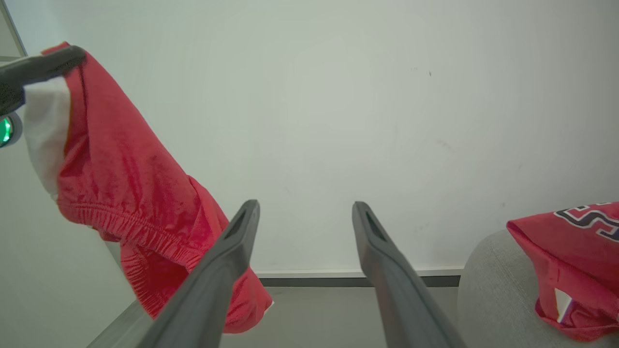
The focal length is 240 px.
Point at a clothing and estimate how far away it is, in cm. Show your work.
Position in the image: (119, 185)
Edges: (69, 219), (160, 142)
Apparent size = √((160 - 69)² + (219 - 142)²) = 119 px
Real size ≈ 8.6 cm
Distance from the camera = focal length × real size / apparent size = 240 × 8.6 / 119 = 17.3 cm
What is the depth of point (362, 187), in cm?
63.8
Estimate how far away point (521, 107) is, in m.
0.477
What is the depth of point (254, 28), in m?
0.549
